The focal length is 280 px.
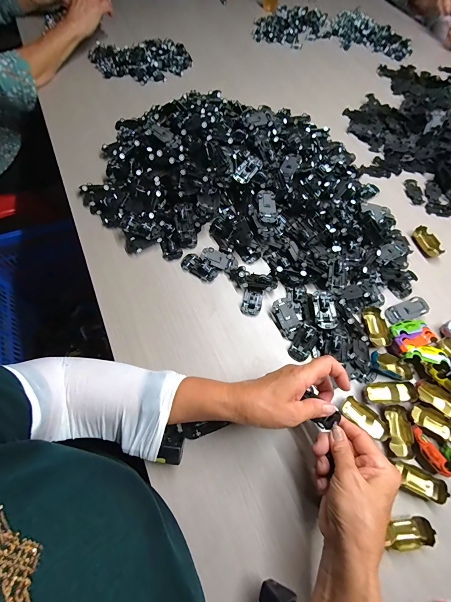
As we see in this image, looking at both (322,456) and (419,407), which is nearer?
(322,456)

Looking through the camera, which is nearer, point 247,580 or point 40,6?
point 247,580

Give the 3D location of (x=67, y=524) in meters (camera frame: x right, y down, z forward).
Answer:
(-0.106, 0.151, 0.186)

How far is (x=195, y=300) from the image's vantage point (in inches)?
17.61

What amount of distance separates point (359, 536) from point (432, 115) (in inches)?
30.62

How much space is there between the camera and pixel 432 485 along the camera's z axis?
0.351 meters

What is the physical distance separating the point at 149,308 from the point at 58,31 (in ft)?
2.628

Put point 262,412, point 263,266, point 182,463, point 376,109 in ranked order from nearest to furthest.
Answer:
point 262,412, point 182,463, point 263,266, point 376,109

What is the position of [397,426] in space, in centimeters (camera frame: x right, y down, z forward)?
(23.8, 17.3, 38.1)

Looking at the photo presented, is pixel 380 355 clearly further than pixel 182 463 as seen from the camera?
Yes

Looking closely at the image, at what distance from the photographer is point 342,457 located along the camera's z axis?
0.292 meters

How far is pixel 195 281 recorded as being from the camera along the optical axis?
0.461 meters

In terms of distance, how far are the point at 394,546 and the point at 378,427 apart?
125 millimetres

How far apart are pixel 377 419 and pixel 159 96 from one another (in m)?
0.882

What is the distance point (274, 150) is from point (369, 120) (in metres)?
0.321

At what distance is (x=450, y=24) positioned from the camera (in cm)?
79.6

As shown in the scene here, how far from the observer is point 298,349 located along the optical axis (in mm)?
412

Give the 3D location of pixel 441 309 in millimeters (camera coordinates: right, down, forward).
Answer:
(364, 14, 465)

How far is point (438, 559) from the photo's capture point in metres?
0.323

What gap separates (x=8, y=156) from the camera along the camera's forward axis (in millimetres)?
896

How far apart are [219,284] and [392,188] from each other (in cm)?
43.1

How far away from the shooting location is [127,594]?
181mm

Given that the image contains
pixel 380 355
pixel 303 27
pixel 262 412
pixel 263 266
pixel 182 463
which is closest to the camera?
pixel 262 412
